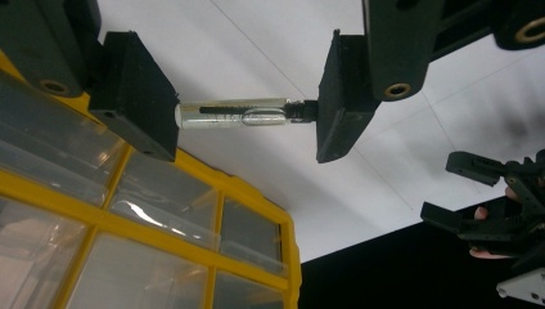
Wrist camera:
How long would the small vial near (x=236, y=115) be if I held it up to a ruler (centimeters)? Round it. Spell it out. Four centimetres.
